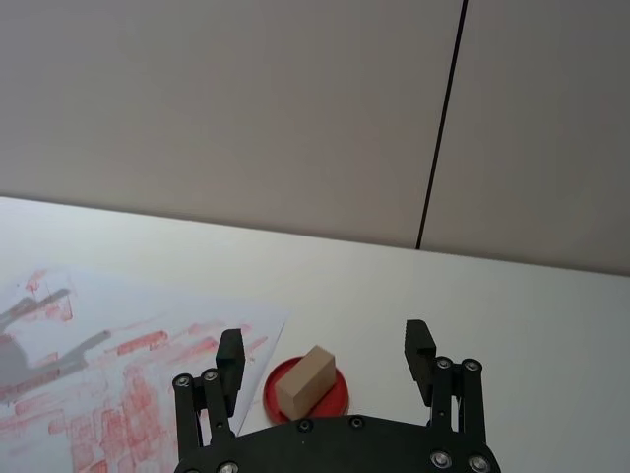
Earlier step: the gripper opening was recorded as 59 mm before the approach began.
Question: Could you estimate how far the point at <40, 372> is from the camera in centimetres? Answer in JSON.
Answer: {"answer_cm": 32.9}

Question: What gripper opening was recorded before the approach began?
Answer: The recorded gripper opening was 59 mm.

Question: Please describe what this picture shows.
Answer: A black two-fingered gripper is positioned over a white table on which a tan block rests on a round red dish beside a white sheet of paper with red marks.

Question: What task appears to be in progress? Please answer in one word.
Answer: Stamping

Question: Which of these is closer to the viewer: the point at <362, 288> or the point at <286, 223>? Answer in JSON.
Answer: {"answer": "point at <362, 288>"}

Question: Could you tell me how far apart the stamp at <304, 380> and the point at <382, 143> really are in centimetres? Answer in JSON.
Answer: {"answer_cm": 24.9}

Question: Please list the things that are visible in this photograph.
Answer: Block, red dish, marked paper, gripper, table

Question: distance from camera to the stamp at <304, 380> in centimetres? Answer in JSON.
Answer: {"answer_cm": 26.7}

